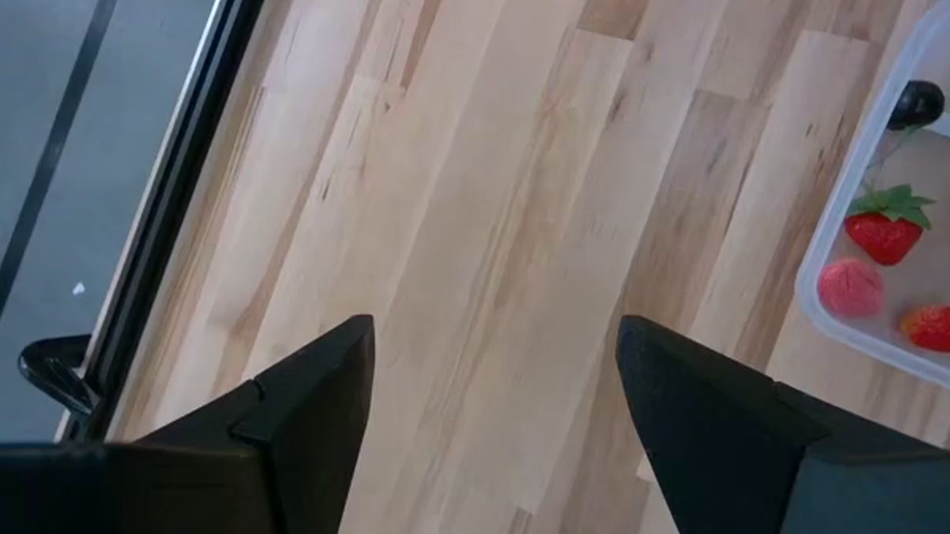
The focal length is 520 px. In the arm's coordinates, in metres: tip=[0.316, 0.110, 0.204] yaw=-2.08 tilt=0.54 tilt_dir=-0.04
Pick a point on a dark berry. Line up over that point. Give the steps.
Dark berry: at (912, 105)
Going straight down, the gripper lands at: (570, 328)
Offset right in the picture ≈ 0.179 m
Offset up in the picture ≈ 0.115 m
Picture right, in the arm's axes = (cos(yaw), sin(yaw)) = (cos(-2.08), sin(-2.08)) = (-0.487, -0.873)
Picture up, in the arm's axes = (-sin(yaw), cos(yaw)) = (0.873, -0.487)
Move = offset right * picture right + offset up * picture up = 0.179 * (-0.487, -0.873) + 0.115 * (0.873, -0.487) = (0.013, -0.212) m
New position = tip + move = (0.316, 0.110) + (0.013, -0.212) = (0.329, -0.102) m
Length of the move = sqrt(0.013^2 + (-0.212)^2) = 0.212 m
Lined up already (within 0.02 m)? 0.212 >= 0.02, so no
